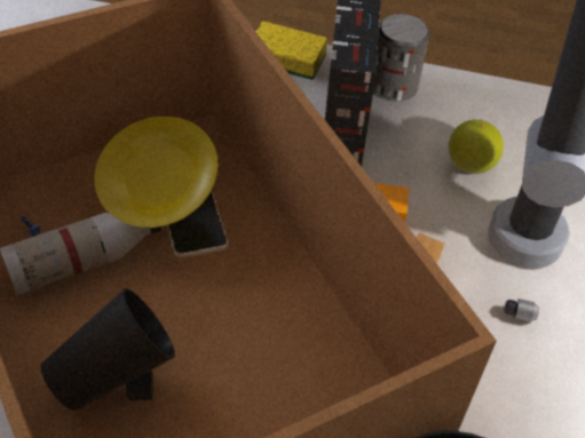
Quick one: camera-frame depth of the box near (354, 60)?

42.5 inches

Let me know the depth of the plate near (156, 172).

42.5 inches

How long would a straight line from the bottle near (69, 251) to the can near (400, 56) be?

21.1 inches

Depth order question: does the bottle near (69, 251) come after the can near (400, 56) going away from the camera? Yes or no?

no

